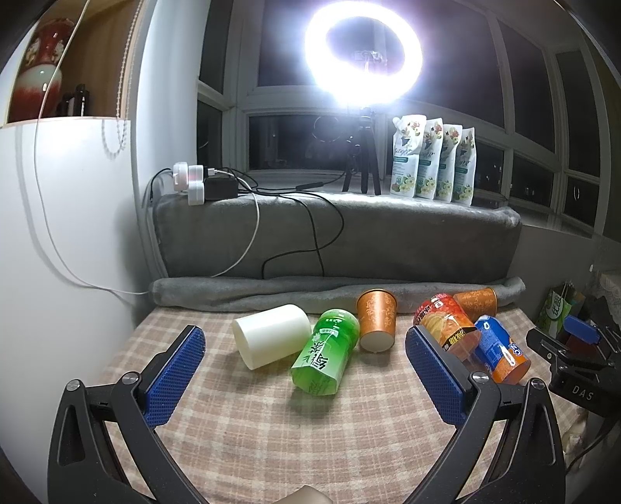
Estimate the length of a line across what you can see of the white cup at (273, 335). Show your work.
Real size ~ 6.7 cm
Endpoints: (264, 310), (282, 358)
Apparent size = sqrt((282 - 264)**2 + (358 - 310)**2) = 51 px
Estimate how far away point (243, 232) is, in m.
0.410
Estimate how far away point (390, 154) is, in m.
1.036
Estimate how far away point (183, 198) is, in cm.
39.6
